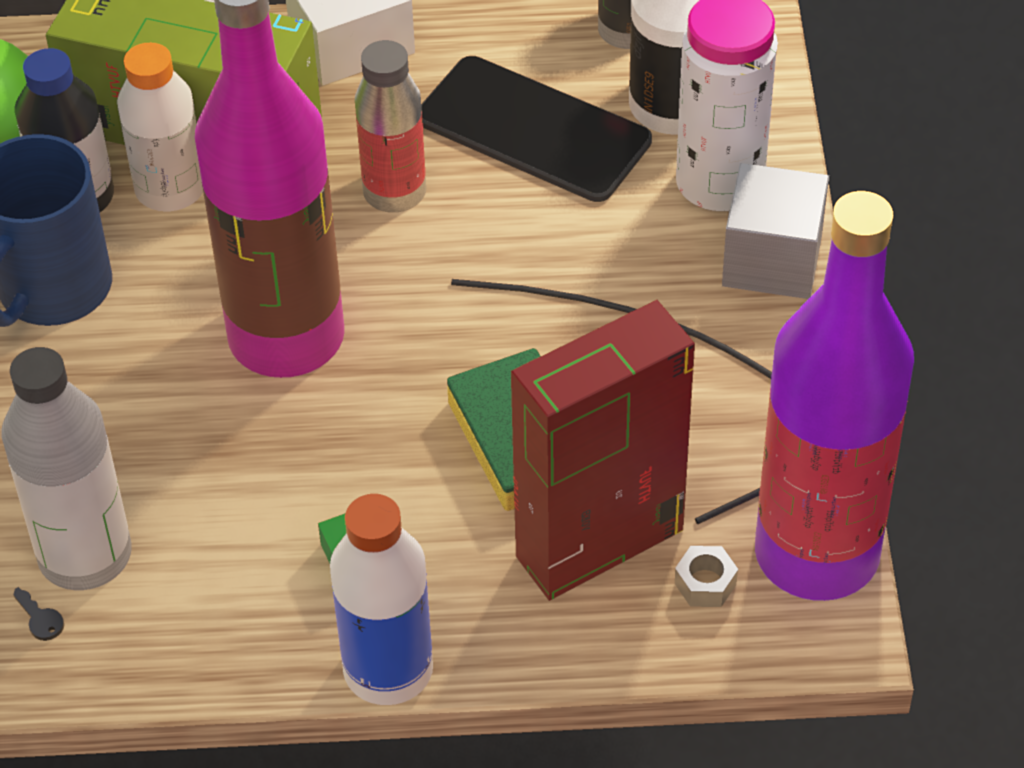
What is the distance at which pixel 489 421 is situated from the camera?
158.0cm

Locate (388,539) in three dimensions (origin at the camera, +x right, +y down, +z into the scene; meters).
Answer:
(-0.066, 0.083, 1.379)

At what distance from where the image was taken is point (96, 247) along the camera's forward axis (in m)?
1.644

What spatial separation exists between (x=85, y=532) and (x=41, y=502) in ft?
0.125

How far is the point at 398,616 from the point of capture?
4.648 ft

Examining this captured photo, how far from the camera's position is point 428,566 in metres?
1.545

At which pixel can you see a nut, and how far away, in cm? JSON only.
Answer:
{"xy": [709, 562], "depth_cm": 153.3}

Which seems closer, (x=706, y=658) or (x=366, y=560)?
(x=366, y=560)

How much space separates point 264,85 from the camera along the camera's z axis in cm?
146.5

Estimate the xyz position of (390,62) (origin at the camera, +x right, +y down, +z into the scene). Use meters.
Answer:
(-0.077, -0.205, 1.635)

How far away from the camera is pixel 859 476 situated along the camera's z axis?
1.430 m

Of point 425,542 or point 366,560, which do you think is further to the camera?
point 425,542

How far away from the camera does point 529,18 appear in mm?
1836

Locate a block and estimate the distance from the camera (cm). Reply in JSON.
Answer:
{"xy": [774, 230], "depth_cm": 163.0}

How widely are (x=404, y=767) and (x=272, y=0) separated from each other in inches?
32.83

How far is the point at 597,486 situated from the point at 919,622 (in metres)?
1.172

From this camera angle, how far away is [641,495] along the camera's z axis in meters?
1.500

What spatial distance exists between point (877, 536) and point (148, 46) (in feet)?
1.854

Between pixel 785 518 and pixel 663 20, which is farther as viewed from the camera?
pixel 663 20
